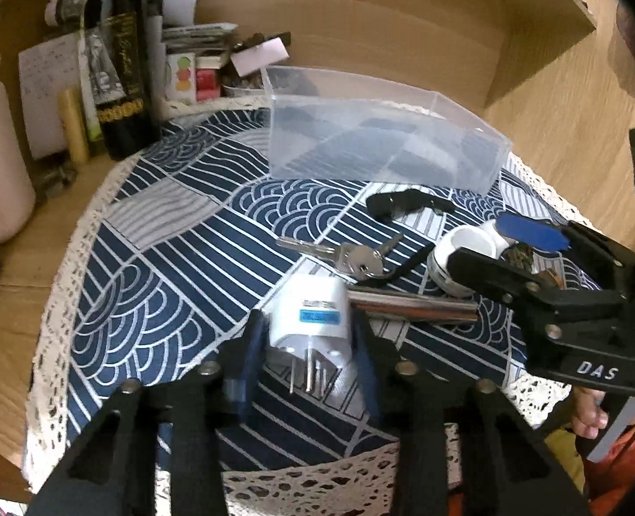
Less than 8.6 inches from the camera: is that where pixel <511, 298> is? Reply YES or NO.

YES

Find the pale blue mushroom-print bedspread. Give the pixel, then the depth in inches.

The camera can't see the pale blue mushroom-print bedspread from here.

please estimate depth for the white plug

3.6 inches

